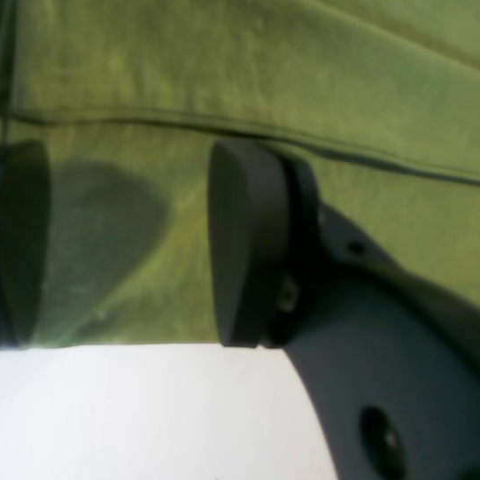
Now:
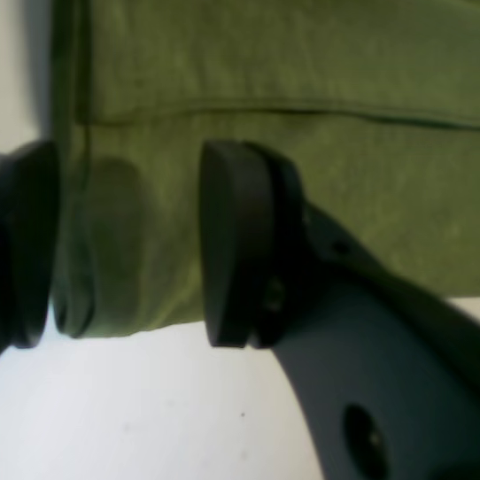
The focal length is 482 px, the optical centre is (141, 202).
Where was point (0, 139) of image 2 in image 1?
out of view
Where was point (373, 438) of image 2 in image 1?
on the gripper
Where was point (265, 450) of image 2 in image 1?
out of view
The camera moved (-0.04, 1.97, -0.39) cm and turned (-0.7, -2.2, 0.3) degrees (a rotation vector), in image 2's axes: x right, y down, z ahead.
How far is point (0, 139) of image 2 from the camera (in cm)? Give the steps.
In image 1: out of view, so can't triangulate
Depth ~ 11.5 cm
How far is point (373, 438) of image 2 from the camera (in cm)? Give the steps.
In image 1: it moves with the camera, so can't triangulate
Depth ~ 7.2 cm
